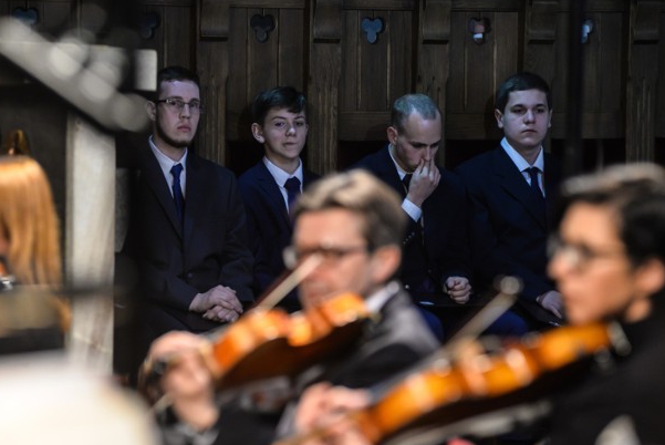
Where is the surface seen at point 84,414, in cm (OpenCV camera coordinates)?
(-39, 30, 484)

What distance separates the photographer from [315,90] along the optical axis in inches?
514

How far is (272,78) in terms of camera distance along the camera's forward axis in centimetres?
1322

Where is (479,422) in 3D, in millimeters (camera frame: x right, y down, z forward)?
(285, 387, 5995)

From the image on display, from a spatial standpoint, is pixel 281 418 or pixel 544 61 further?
pixel 544 61

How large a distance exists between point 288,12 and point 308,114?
1.68ft

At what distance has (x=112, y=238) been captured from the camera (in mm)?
8002

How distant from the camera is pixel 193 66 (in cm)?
1299

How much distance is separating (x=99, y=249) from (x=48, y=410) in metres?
3.59

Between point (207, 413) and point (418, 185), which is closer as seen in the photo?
point (207, 413)

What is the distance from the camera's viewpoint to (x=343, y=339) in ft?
21.6

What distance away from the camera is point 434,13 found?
1316 cm

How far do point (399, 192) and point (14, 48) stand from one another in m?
5.08

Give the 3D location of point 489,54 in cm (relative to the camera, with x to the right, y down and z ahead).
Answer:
(69, -73, 1349)

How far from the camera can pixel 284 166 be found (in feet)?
40.8

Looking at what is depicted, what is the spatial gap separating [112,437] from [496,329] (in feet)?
22.8

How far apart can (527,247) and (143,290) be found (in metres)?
5.79

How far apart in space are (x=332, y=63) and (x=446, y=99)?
0.59 m

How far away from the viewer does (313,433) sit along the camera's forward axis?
6.05 metres

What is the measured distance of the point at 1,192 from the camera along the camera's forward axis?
787cm

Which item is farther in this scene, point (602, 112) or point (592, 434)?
point (602, 112)
